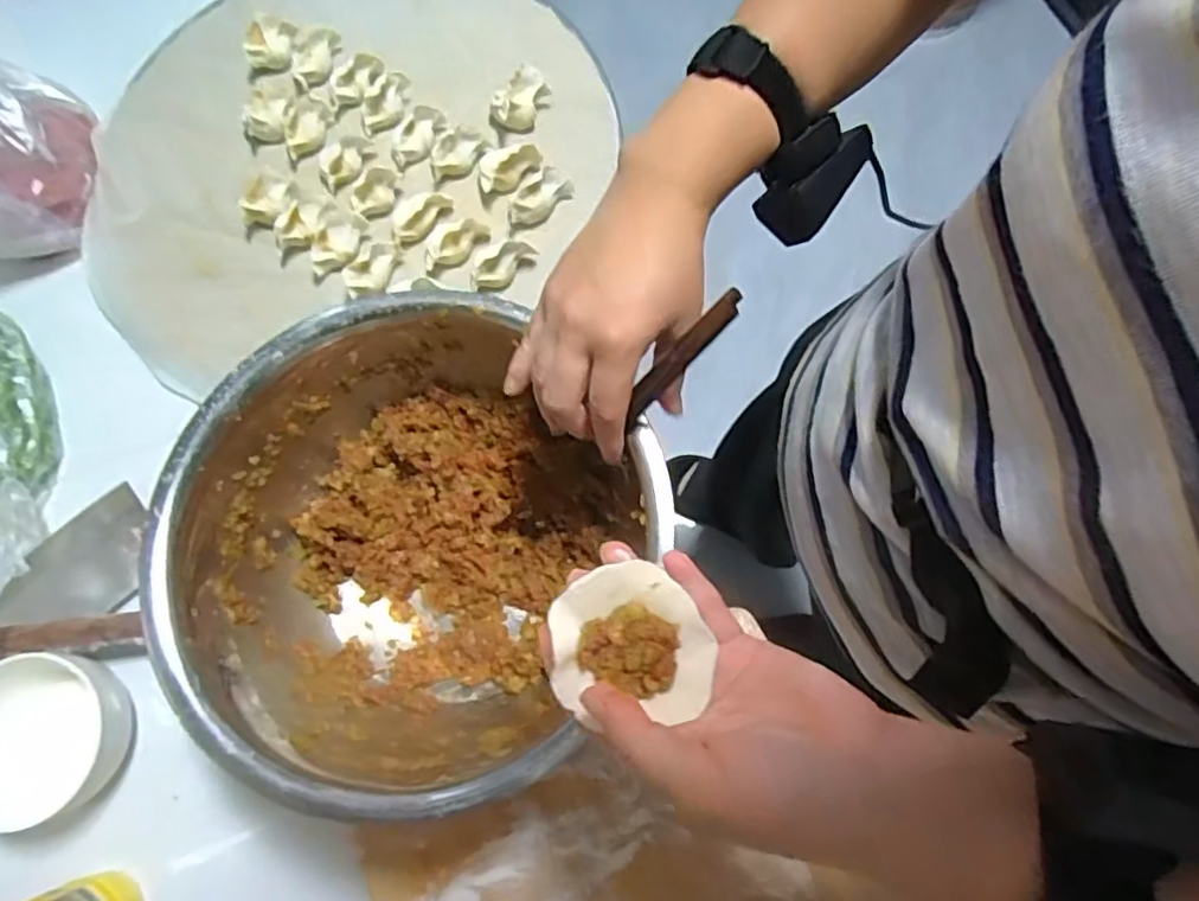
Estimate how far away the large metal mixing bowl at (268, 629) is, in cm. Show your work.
Edge pixels: (143, 546), (673, 546)
Actual size ≈ 33.5 cm
Apparent size = 673 - 143 = 530 px
Focal length ≈ 690 px
Distance = focal length × actual size / apparent size = 690 × 33.5 / 530 = 43.6 cm
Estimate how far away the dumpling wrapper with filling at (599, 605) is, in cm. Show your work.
Edge pixels: (550, 642), (717, 642)
Actual size ≈ 6.7 cm
Apparent size = 717 - 550 = 167 px
Distance = focal length × actual size / apparent size = 690 × 6.7 / 167 = 27.7 cm
